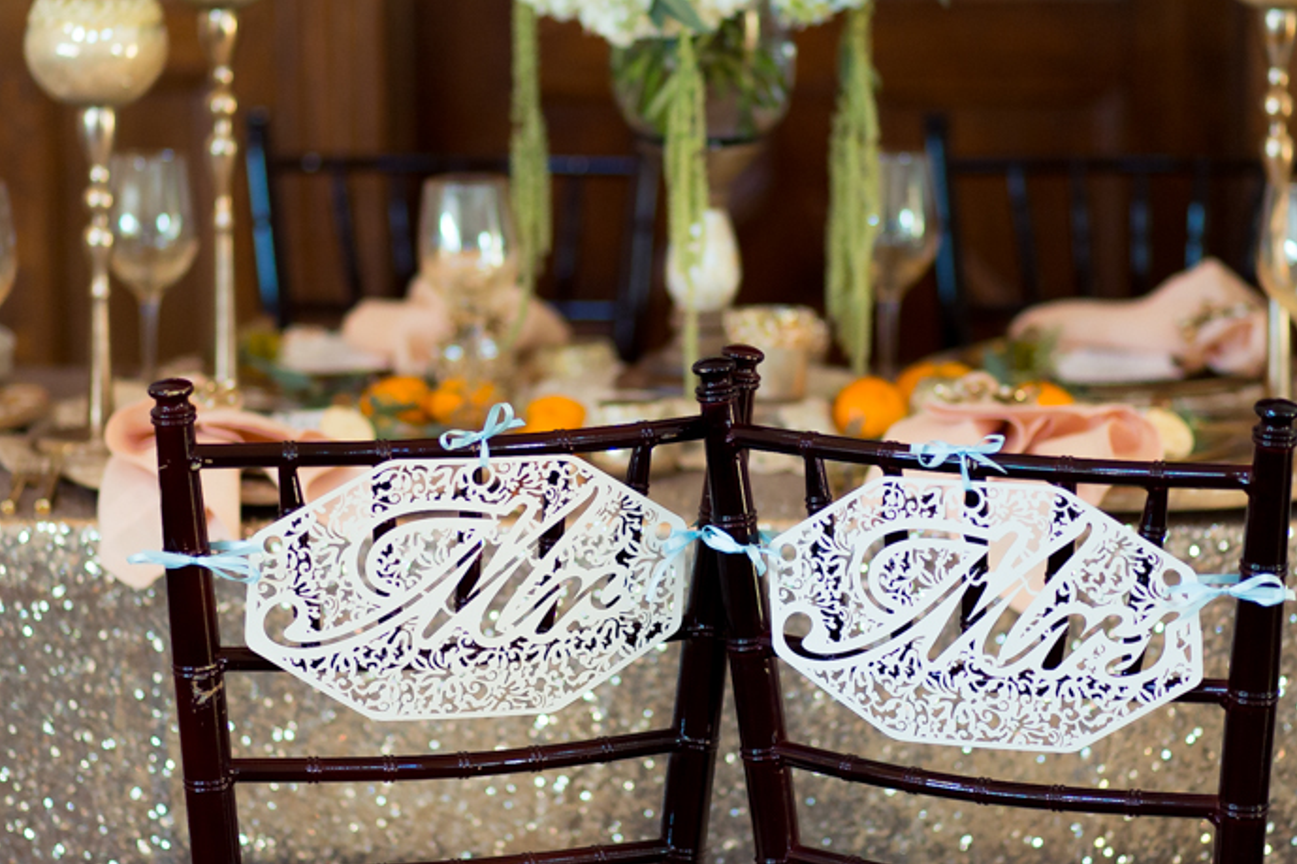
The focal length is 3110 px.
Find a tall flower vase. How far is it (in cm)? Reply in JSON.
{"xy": [725, 157], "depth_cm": 272.4}
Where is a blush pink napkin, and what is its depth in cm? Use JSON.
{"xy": [1040, 443], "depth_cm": 234.4}
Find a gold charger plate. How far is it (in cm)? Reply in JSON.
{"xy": [1209, 501], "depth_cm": 235.4}
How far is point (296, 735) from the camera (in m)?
2.352
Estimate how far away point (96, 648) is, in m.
2.346
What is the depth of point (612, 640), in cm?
207.0
